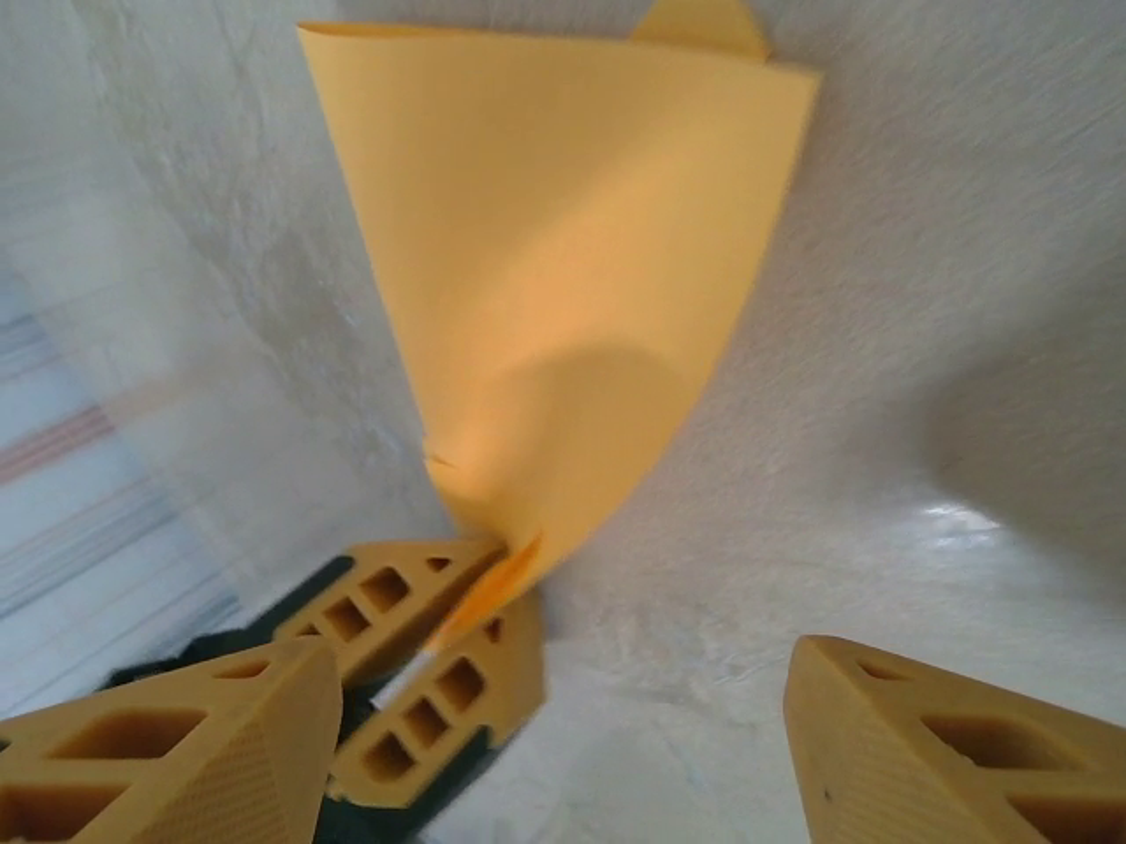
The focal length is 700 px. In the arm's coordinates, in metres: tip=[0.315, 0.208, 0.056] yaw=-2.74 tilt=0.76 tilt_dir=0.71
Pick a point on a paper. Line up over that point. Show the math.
Paper: at (563, 247)
Spot straight below the gripper: (742, 491)
Offset right in the image ≈ -0.037 m
Offset up in the image ≈ 0.036 m
Image right, in the arm's axes = (cos(yaw), sin(yaw)) = (cos(-2.74), sin(-2.74)) = (-0.920, -0.391)
Image up, in the arm's axes = (-sin(yaw), cos(yaw)) = (0.391, -0.920)
Move = offset right × image right + offset up × image up = -0.037 × (-0.920, -0.391) + 0.036 × (0.391, -0.920) = (0.048, -0.019) m
Goal = tip + move = (0.315, 0.208) + (0.048, -0.019) = (0.363, 0.189) m
Distance to move = √(0.048² + (-0.019)²) = 0.052 m
Lined up already (within 0.02 m)? 0.052 ≥ 0.02, so no
